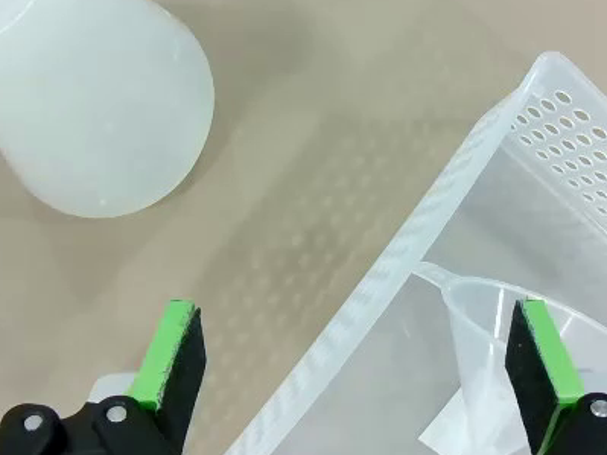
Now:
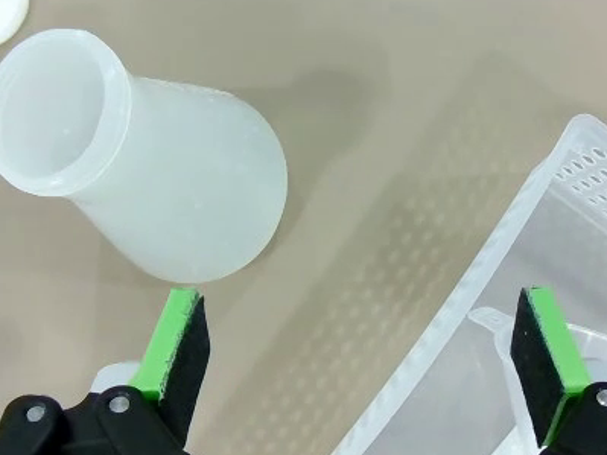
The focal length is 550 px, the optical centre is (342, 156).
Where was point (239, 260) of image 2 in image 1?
[154, 195]
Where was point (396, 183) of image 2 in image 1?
[333, 120]
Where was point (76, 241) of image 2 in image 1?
out of view
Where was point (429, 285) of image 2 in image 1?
[365, 234]
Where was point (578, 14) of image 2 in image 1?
out of view
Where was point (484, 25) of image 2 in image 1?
out of view
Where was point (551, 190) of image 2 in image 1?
[498, 142]
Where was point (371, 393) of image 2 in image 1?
[297, 354]
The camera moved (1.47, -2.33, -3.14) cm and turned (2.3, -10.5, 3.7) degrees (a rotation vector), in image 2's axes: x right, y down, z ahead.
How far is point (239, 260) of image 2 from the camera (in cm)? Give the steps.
Same point in image 1: (154, 195)
Lens distortion: too large to triangulate
Estimated depth ≈ 28.0 cm
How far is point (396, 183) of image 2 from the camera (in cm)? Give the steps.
Same point in image 1: (333, 120)
Lens distortion: small
Corrected for the turn = (333, 120) rotated by (-2.3, 10.5, -3.7) degrees = (433, 139)
Parallax in y = 139 − 183 = -44 px
Pixels from centre = 139 − 156 = -17 px
Depth = (focal length × move down − pixels from centre × move ahead) ÷ parallax = (550 × (-2.33) − (-17) × (-3.14)) ÷ (-44) = (-1281.5 − 53.38) ÷ (-44) = -1334.88 ÷ (-44) = 30.3 cm
